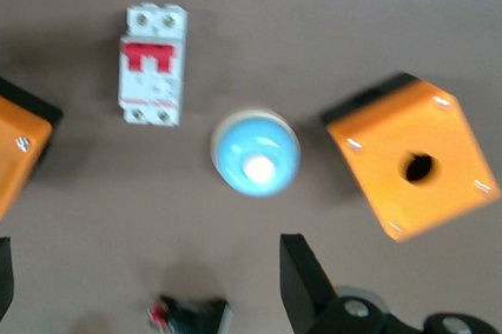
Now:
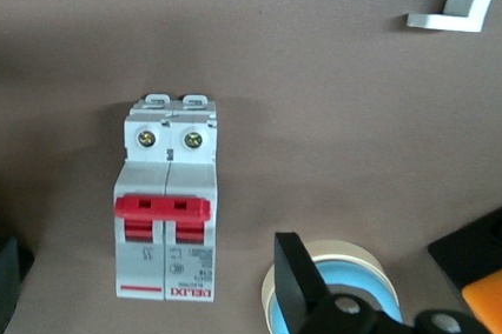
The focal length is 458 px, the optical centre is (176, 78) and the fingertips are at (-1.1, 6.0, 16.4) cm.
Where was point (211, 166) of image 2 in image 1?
[180, 39]
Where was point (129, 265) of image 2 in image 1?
[128, 86]
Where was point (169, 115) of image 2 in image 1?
[156, 10]
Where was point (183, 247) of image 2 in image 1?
[160, 77]
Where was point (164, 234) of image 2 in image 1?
[149, 67]
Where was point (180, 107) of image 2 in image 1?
[163, 8]
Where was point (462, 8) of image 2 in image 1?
out of view
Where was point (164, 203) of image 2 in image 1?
[150, 47]
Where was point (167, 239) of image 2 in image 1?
[151, 70]
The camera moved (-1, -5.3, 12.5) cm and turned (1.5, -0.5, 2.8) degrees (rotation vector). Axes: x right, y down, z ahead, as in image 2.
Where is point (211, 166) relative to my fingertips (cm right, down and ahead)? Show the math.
In image 1: (180, 39)
Lens distortion: small
Without the rotation = (180, 39) rotated by (-1.5, 0.5, -2.8) degrees = (182, 51)
Shift in y = 51 - 166 = -115 px
Pixels from centre = 51 - 78 = -27 px
Depth = (focal length * move down - pixels from centre * move ahead) / shift = (458 * (-5.3) - (-27) * 12.5) / (-115) = (-2427.4 - (-337.5)) / (-115) = -2089.9 / (-115) = 18.2 cm
Right of the camera = (x - centre x) * depth / focal length = (211 - 176) * 18.2 / 458 = 1.4 cm
Down from the camera = (y - centre y) * depth / focal length = (166 - 78) * 18.2 / 458 = 3.5 cm
From the fingertips = (right, down, depth) - fingertips = (1.4, 3.5, 18.2) - (-1.1, 6.0, 16.4) = (2.5, -2.5, 1.8) cm
Is that point where the fingertips would close? no
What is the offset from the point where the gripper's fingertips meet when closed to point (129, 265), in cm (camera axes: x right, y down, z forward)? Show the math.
In image 1: (128, 86)
Lens distortion: small
Without the rotation = (128, 86) rotated by (-1.5, 0.5, -2.8) degrees = (133, 100)
Shift in y = 100 - 265 = -165 px
Pixels from centre = 100 - 78 = 22 px
Depth = (focal length * move down - pixels from centre * move ahead) / shift = (458 * (-5.3) - 22 * 12.5) / (-165) = (-2427.4 - 275) / (-165) = -2702.4 / (-165) = 16.4 cm
Right of the camera = (x - centre x) * depth / focal length = (129 - 176) * 16.4 / 458 = -1.7 cm
Down from the camera = (y - centre y) * depth / focal length = (265 - 78) * 16.4 / 458 = 6.7 cm
From the fingertips = (right, down, depth) - fingertips = (-1.7, 6.7, 16.4) - (-1.1, 6.0, 16.4) = (-0.6, 0.7, 0.0) cm
Is that point where the fingertips would close? yes
